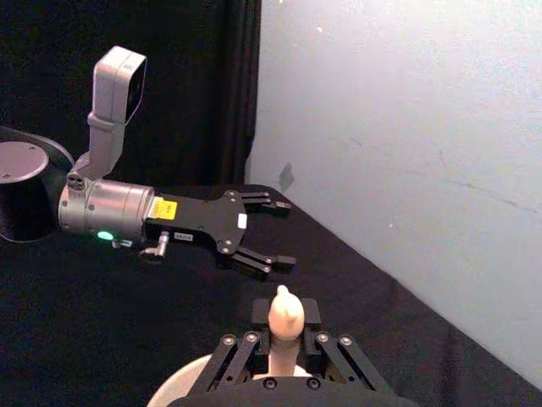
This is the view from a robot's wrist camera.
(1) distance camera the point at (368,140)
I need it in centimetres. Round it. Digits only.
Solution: 56
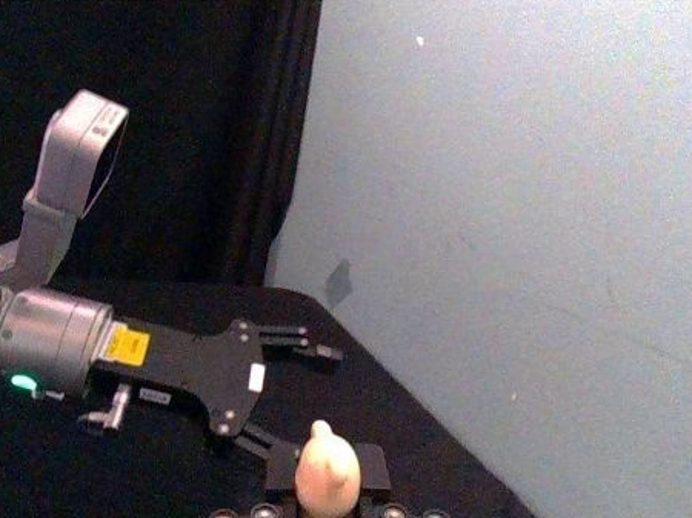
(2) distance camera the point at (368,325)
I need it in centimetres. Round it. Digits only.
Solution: 77
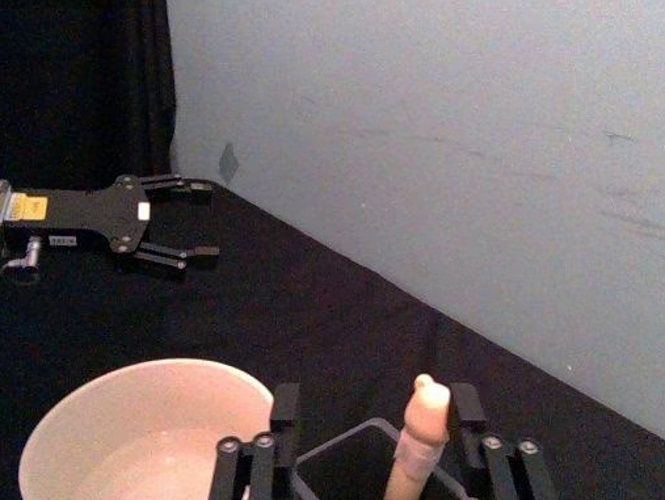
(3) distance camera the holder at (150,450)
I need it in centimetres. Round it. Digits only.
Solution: 33
